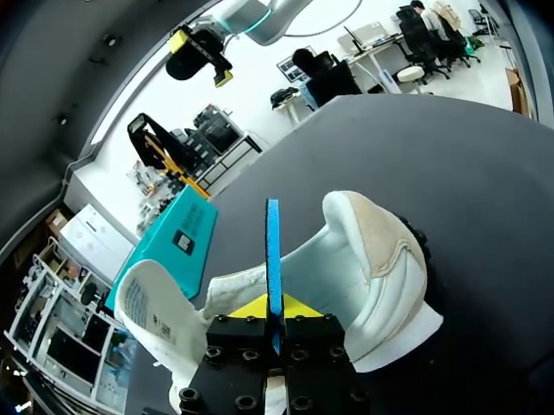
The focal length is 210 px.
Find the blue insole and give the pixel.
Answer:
(273, 252)

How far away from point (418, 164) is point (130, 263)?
30.75 inches

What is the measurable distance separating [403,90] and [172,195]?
147.56 inches

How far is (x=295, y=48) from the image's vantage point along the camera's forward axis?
93.02 inches

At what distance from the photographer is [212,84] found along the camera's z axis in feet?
8.15

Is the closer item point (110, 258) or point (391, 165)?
point (391, 165)

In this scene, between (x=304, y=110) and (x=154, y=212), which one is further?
(x=154, y=212)

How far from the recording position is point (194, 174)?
2607 millimetres

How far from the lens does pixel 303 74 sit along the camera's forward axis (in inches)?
98.06

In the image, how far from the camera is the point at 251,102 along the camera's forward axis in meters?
2.66

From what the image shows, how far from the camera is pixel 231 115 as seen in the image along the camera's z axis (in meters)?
2.70

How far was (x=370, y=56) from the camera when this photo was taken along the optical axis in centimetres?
204.6

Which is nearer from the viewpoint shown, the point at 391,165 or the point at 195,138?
the point at 391,165

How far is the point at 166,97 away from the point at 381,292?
337.3 centimetres

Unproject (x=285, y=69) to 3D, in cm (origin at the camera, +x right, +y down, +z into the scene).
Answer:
(11.8, -194.7, 245.9)

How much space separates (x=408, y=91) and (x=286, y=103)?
5.758 ft

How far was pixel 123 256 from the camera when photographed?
242.1 centimetres

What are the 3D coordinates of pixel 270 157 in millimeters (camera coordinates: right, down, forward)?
(-23, -182, 734)
